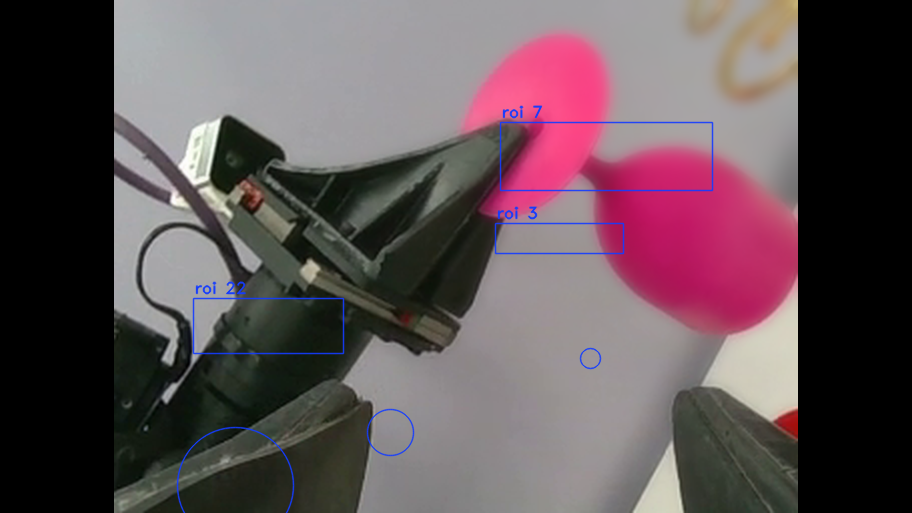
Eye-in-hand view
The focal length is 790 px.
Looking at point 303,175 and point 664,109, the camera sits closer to point 303,175.
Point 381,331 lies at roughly 30.7 cm from the camera.
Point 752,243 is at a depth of 34.2 cm.
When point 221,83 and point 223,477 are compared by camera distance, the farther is point 221,83.
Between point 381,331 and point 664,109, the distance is 51.9 cm.
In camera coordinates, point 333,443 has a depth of 12.6 cm.
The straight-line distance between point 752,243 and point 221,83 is 44.6 cm.
